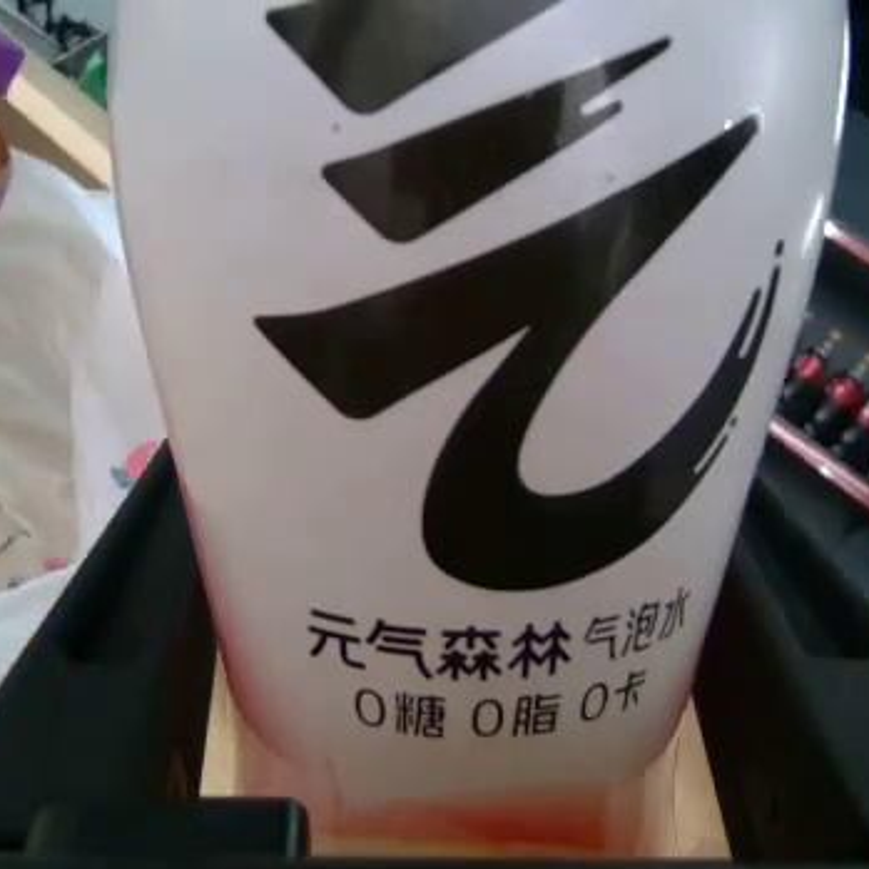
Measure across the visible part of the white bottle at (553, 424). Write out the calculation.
Actual size ≈ 5.4 cm
Opposite edges: (170, 424), (768, 424)
Size in pixels = 768 - 170 = 598 px
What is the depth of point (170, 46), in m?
0.057
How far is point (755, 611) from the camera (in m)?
0.085
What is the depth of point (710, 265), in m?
0.061
